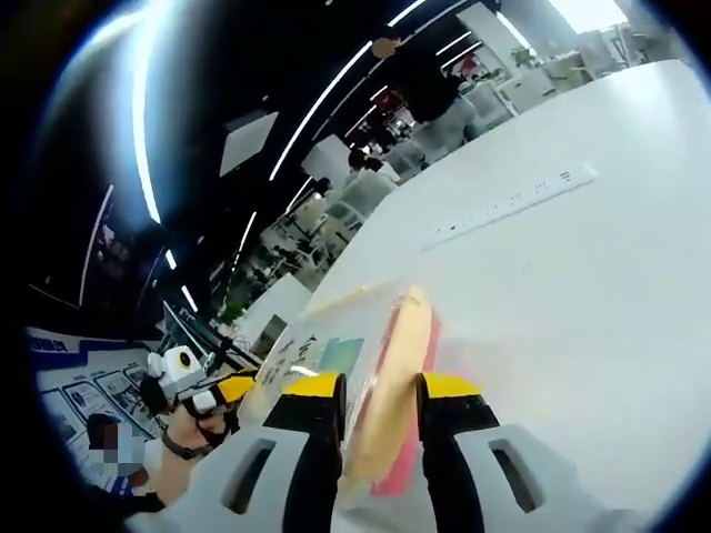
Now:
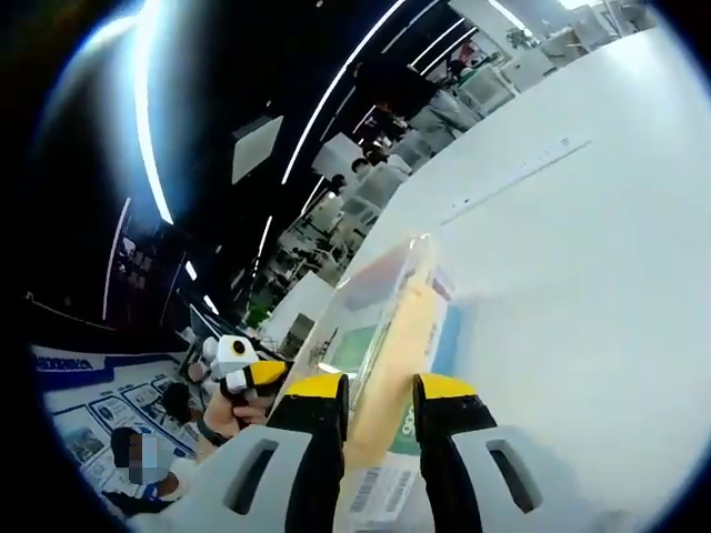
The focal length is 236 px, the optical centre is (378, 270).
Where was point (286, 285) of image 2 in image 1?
[264, 283]
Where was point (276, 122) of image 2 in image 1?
[270, 118]
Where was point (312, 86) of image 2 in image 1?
[311, 84]
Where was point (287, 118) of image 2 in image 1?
[281, 114]
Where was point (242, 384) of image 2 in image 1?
[212, 404]
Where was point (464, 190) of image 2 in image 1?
[452, 214]
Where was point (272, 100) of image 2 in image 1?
[269, 95]
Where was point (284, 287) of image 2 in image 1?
[263, 284]
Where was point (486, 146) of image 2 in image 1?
[478, 167]
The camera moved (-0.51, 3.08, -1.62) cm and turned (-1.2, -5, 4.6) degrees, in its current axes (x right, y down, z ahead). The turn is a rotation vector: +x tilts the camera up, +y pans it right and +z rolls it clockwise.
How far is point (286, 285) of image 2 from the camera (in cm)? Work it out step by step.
Match in image 1: (264, 283)
Lens distortion: too large to triangulate
Depth by eye ≈ 474.0 cm
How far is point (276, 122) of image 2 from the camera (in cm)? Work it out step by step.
Match in image 1: (270, 118)
Lens distortion: too large to triangulate
Depth by eye ≈ 263.5 cm
